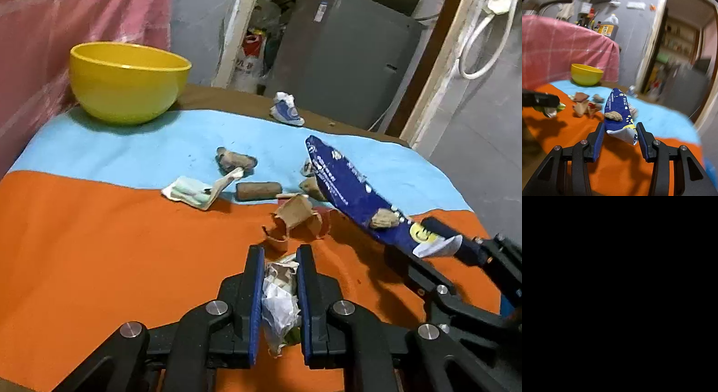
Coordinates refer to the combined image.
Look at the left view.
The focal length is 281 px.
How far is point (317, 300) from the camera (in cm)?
8.3
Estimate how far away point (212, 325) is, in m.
0.070
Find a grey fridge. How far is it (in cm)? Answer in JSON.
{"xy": [344, 57], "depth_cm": 110.2}
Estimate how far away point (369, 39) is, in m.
1.065
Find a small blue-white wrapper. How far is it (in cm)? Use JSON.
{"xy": [287, 109], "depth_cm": 33.7}
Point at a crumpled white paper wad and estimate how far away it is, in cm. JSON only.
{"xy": [281, 305], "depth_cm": 9.2}
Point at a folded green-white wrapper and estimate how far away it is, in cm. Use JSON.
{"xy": [190, 191], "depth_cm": 19.7}
